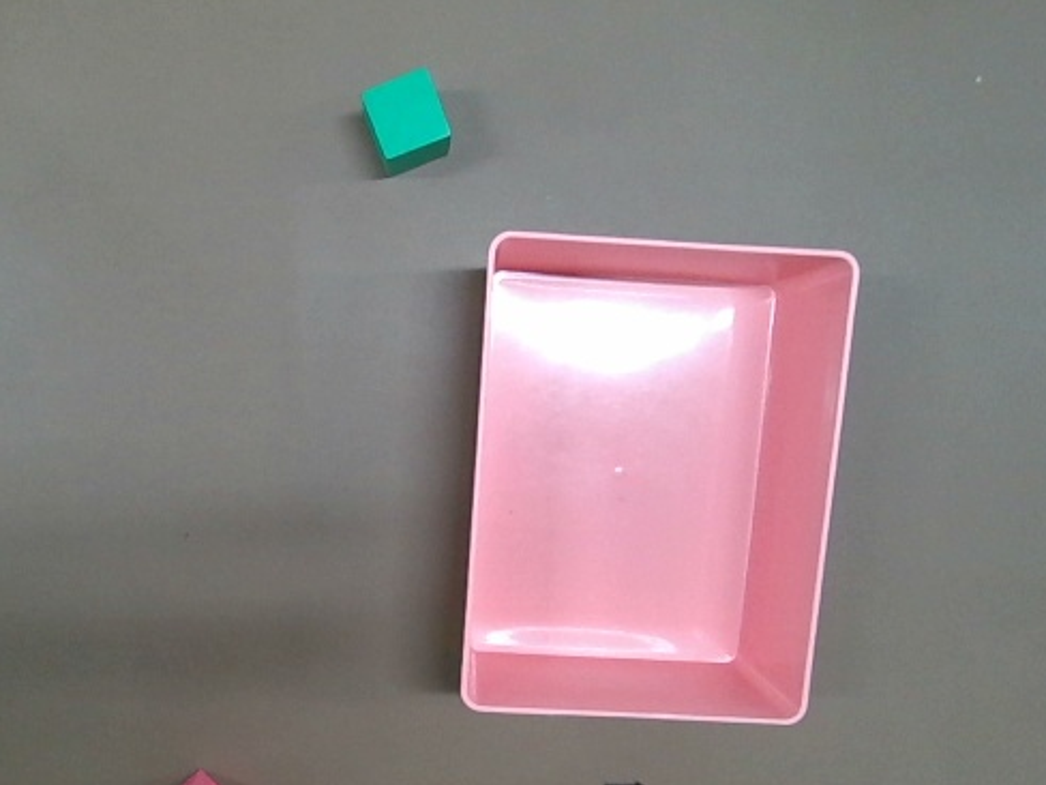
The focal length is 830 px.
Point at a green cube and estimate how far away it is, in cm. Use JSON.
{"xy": [406, 119], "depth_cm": 56.6}
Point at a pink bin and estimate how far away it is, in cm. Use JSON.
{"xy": [663, 376], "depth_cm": 63.6}
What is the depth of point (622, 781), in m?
0.685
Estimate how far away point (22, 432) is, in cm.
64.4
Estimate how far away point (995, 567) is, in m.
0.659
